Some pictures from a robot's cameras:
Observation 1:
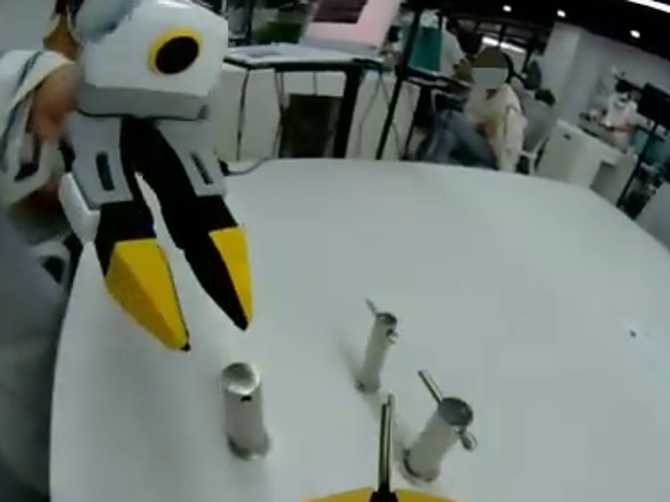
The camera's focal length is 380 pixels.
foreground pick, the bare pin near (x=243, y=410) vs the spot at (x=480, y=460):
The bare pin near (x=243, y=410)
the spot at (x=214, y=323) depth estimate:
28 cm
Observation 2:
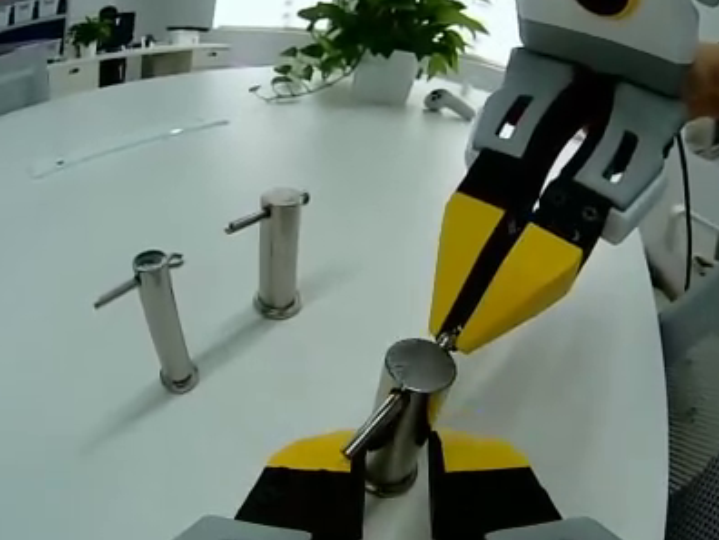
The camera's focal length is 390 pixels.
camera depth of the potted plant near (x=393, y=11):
64 cm
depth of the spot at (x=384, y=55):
68 cm
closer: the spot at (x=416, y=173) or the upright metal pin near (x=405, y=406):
The upright metal pin near (x=405, y=406)
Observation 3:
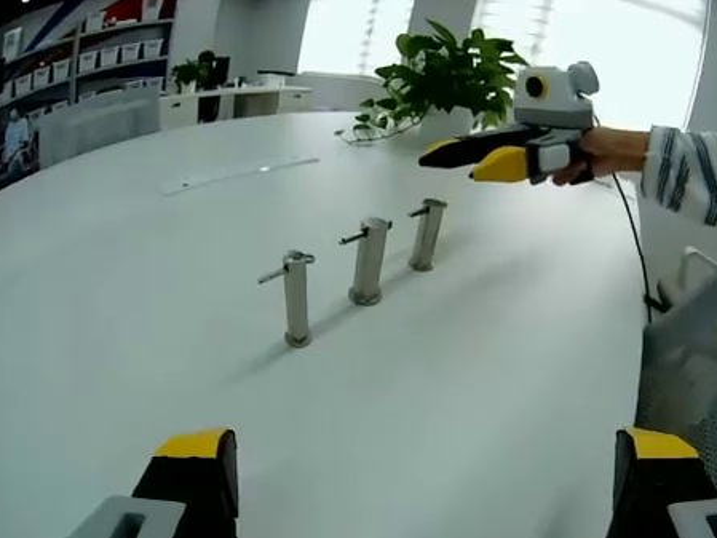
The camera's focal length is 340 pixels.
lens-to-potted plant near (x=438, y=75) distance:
72 cm
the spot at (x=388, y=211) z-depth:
42 cm
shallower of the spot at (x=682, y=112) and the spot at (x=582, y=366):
The spot at (x=582, y=366)
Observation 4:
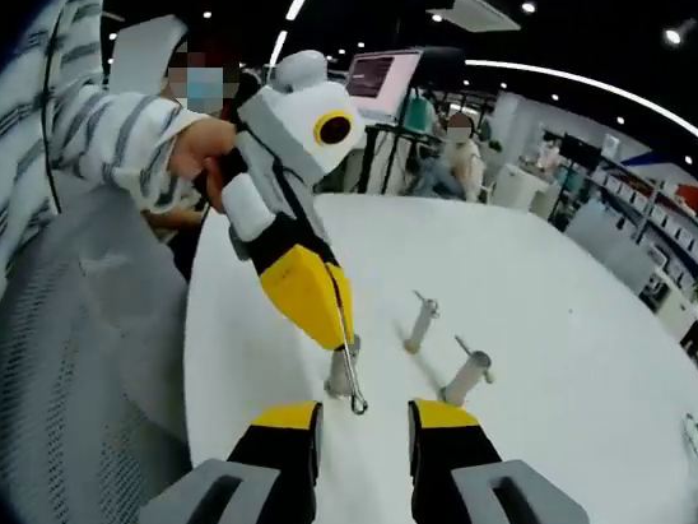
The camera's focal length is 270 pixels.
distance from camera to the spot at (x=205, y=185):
18 cm
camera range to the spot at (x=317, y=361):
24 cm
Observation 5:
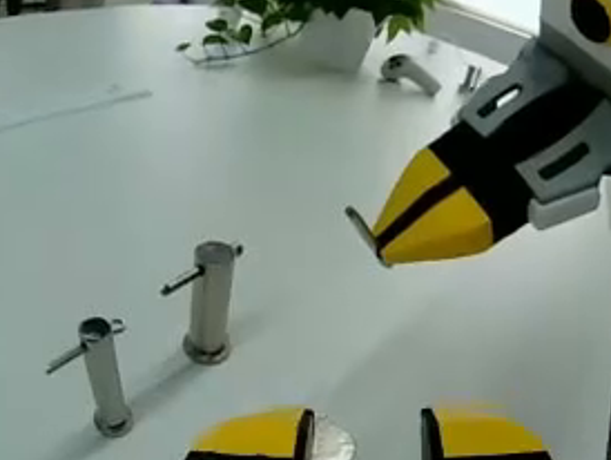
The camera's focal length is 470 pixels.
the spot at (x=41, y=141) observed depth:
40 cm
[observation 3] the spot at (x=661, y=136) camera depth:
23 cm
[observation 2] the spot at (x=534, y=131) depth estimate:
13 cm
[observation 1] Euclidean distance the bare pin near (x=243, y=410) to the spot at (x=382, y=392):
11 cm
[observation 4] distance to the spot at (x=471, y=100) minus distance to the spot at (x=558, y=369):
441 cm
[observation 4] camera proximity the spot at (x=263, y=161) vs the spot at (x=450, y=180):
The spot at (x=263, y=161)
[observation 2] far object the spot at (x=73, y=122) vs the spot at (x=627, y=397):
The spot at (x=73, y=122)
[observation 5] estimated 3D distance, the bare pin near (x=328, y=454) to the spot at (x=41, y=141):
40 cm
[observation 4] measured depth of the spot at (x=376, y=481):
15 cm
